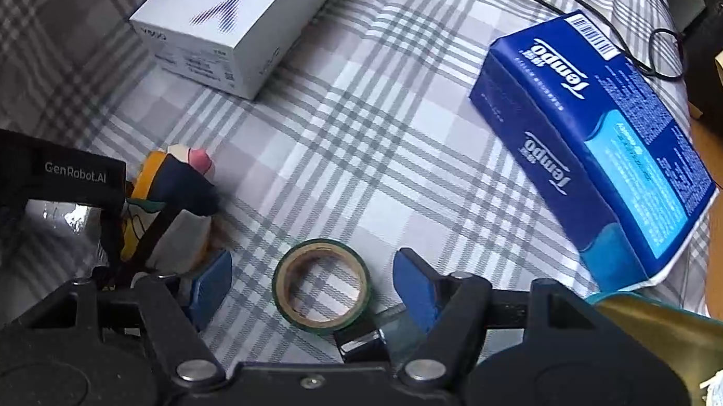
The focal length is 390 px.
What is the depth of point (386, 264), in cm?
20.1
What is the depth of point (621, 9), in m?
0.28
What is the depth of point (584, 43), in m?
0.19
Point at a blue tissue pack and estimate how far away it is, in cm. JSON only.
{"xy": [628, 189], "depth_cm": 14.6}
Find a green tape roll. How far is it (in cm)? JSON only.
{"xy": [310, 249], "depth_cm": 19.5}
